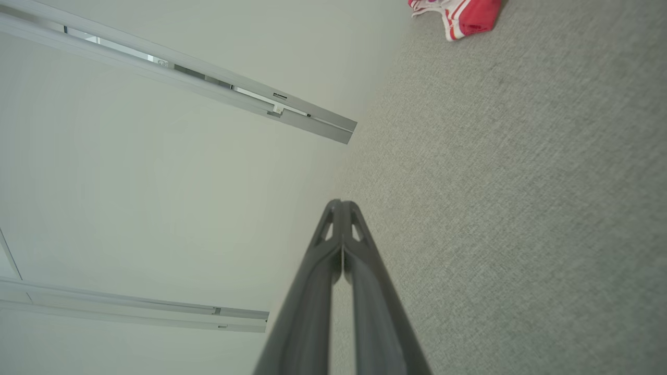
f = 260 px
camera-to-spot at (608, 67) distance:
12cm
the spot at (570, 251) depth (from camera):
12cm
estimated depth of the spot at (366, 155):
34cm
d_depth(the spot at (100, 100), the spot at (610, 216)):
54cm
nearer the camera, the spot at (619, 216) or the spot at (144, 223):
the spot at (619, 216)
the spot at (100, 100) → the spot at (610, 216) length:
93cm
